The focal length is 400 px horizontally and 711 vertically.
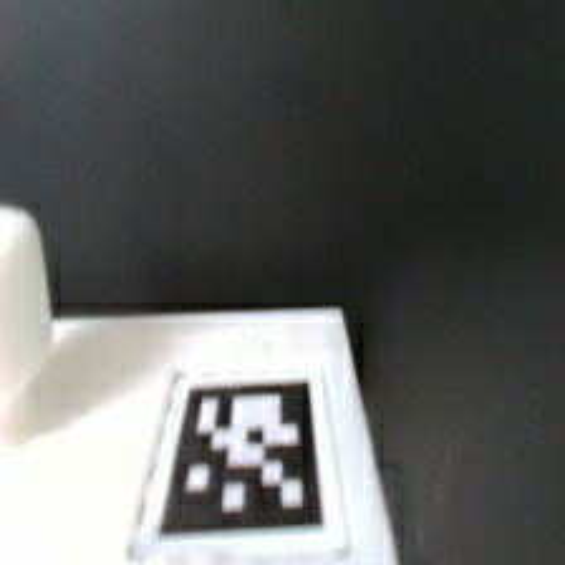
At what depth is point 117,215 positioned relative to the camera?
89mm

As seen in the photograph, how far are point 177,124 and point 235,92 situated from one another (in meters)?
0.01

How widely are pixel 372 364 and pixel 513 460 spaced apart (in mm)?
40

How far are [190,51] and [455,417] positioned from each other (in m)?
0.08

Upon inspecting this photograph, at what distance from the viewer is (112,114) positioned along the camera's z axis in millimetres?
86

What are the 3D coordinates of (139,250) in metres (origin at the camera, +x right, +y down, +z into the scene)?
(-0.033, -0.003, 0.091)

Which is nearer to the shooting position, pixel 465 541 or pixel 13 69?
pixel 13 69

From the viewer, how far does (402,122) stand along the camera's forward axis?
88 millimetres

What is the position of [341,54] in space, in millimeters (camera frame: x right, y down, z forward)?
(12, -27, 85)

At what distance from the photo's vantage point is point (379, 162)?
0.09m

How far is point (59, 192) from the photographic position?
8.8 cm

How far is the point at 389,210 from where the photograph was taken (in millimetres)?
91

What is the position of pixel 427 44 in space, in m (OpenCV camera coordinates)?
(0.030, -0.028, 0.085)

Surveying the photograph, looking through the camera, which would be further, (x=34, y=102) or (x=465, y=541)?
(x=465, y=541)

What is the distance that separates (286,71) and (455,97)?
3.7 centimetres

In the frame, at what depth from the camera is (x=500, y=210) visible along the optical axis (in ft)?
0.30

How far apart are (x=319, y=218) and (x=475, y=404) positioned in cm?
4.8

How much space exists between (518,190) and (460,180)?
0.01m

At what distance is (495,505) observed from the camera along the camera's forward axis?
0.10m

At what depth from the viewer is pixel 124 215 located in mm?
90
